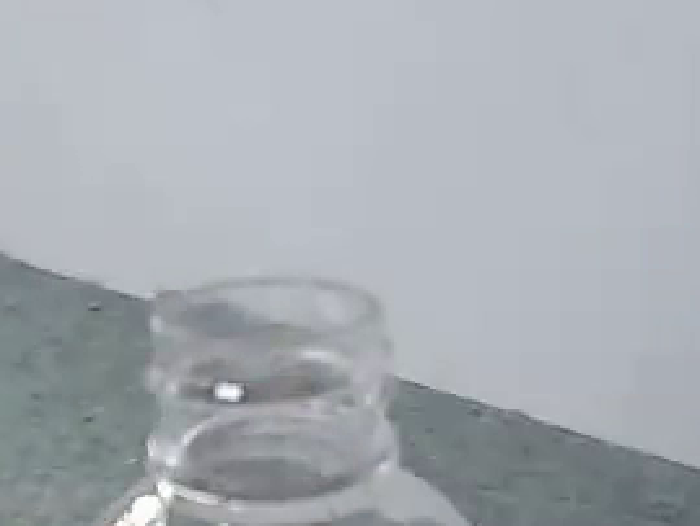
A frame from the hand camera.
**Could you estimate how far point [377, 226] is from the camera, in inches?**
24.4 in.

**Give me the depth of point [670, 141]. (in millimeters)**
517 mm.

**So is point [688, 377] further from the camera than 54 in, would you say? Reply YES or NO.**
NO.

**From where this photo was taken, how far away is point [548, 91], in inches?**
21.3 in.

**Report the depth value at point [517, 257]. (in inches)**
22.8 in.

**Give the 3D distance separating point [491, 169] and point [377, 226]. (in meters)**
0.077 m.

